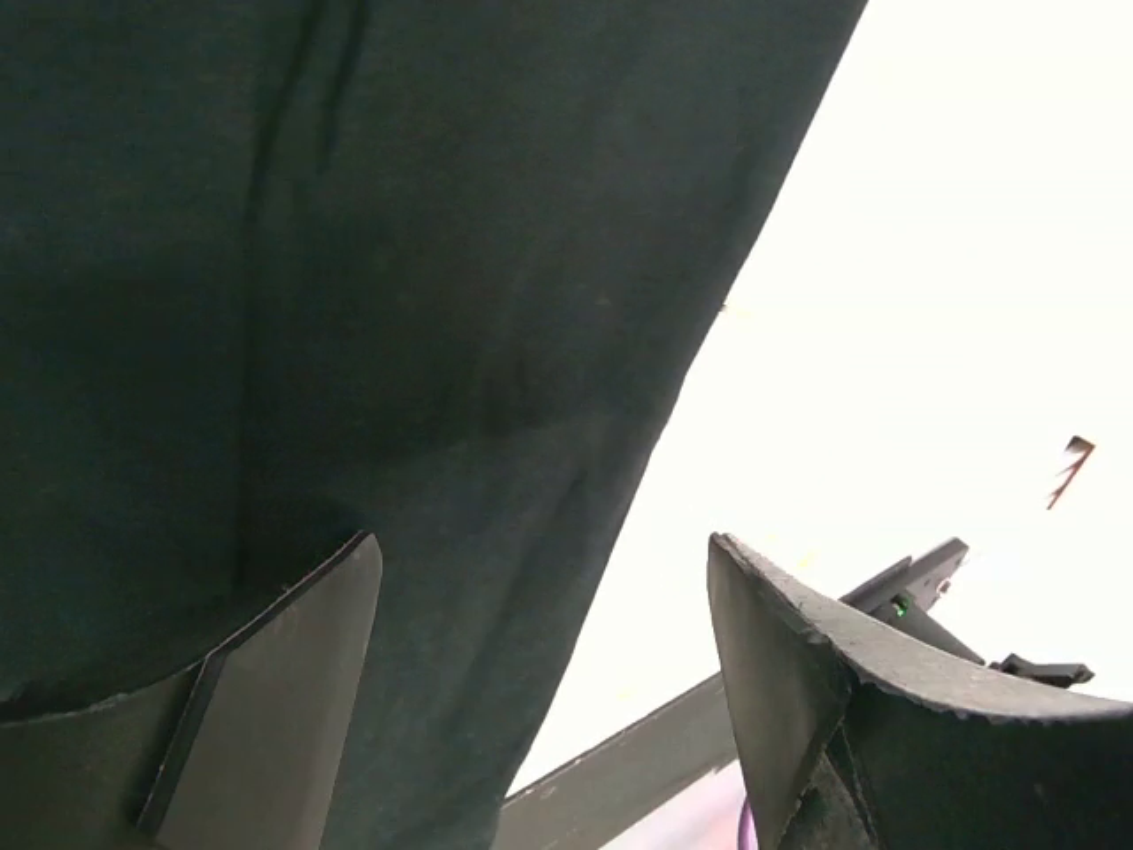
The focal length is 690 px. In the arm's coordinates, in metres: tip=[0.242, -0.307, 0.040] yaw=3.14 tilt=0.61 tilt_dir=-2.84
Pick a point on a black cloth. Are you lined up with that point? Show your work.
Black cloth: pixel (383, 266)
Going straight down, the gripper lands at: (486, 481)
Error right in the picture: about -0.015 m
Error up in the picture: about 0.059 m
Picture right, in the arm's axes = (cos(yaw), sin(yaw)) = (cos(3.14), sin(3.14)) = (-1.000, 0.002)
Picture up, in the arm's axes = (-sin(yaw), cos(yaw)) = (-0.002, -1.000)
Move = error right * picture right + error up * picture up = -0.015 * (-1.000, 0.002) + 0.059 * (-0.002, -1.000) = (0.015, -0.059) m
Target = tip + move = (0.242, -0.307) + (0.015, -0.059) = (0.257, -0.366) m
Distance to move = sqrt(0.015^2 + (-0.059)^2) = 0.061 m
Lined up (within 0.02 m)? 0.061 >= 0.02, so no
